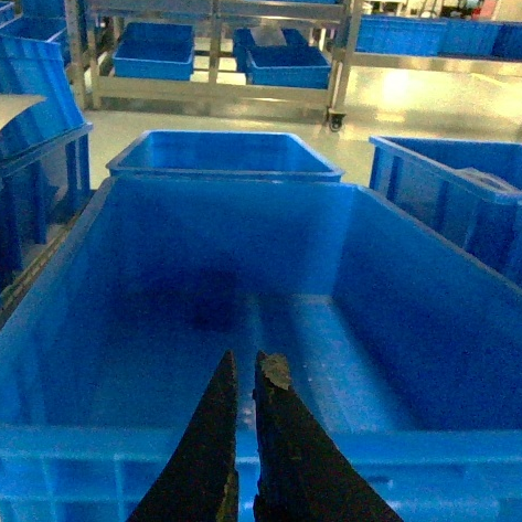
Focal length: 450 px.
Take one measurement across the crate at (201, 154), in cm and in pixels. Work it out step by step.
True size ≈ 31.7 cm
Endpoints: (122, 152), (325, 158)
Size in pixels = √((325 − 122)² + (158 − 152)²) = 203 px
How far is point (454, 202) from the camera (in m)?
0.631
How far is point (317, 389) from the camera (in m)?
0.436
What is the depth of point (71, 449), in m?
0.150
